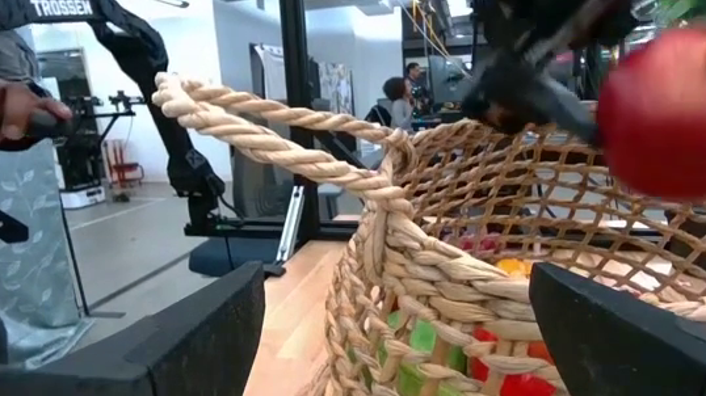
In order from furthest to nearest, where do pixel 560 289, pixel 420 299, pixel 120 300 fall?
pixel 120 300 > pixel 420 299 > pixel 560 289

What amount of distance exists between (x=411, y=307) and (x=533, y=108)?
14.8 centimetres

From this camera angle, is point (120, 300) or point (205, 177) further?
point (120, 300)

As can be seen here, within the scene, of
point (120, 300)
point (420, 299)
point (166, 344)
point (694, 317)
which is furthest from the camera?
point (120, 300)

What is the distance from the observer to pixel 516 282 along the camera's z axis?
145 millimetres

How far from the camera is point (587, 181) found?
1.257 feet

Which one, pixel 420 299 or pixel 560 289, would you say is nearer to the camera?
pixel 560 289

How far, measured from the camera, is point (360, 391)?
0.710ft

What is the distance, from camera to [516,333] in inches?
5.73

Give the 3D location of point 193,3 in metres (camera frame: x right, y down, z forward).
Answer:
(-1.810, -2.213, 4.900)

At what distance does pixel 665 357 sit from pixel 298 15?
76.7cm

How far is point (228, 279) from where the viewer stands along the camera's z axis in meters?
0.09

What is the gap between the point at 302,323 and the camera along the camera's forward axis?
0.53 meters

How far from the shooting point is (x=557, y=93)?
0.23 m

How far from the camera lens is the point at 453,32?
4734 mm

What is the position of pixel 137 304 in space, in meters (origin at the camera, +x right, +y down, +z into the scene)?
(-1.223, 0.608, 2.425)

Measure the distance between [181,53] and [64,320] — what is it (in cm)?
358.7

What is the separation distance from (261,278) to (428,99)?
4.40 m

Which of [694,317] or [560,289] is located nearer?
[560,289]

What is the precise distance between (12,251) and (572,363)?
2541 mm

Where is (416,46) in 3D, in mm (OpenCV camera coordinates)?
(723, -1713, 4825)

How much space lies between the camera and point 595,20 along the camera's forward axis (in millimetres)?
244

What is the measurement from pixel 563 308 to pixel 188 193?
872 millimetres
